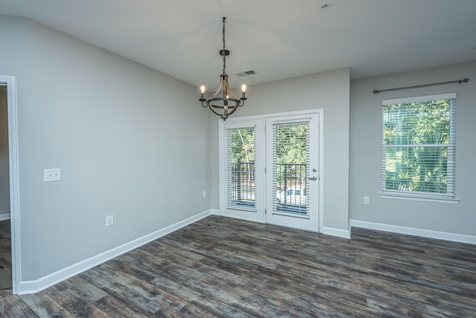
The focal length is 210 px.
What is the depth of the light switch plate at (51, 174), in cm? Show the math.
Edge pixels: (43, 175), (61, 175)
True span ≈ 19.0 cm
Apparent span = 61 - 43 = 18 px
Depth = focal length × true span / apparent span = 210 × 19.0 / 18 = 221.7 cm
